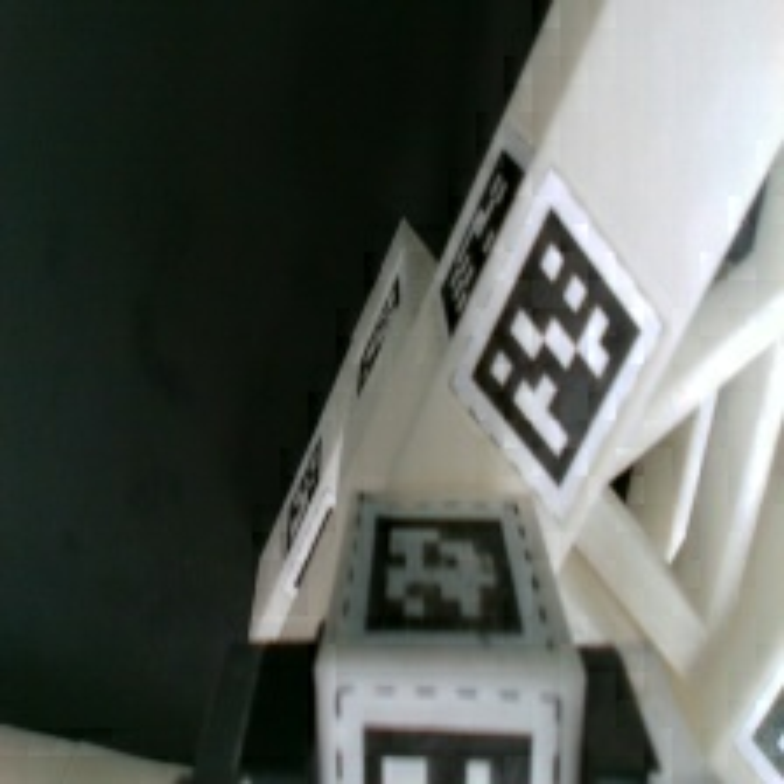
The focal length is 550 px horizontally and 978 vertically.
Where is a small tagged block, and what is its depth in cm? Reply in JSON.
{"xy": [446, 656], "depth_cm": 6.5}
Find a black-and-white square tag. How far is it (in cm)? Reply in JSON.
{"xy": [547, 365], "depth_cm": 9.4}
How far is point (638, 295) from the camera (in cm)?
9.2
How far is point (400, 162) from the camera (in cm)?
18.1
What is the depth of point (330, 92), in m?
0.177
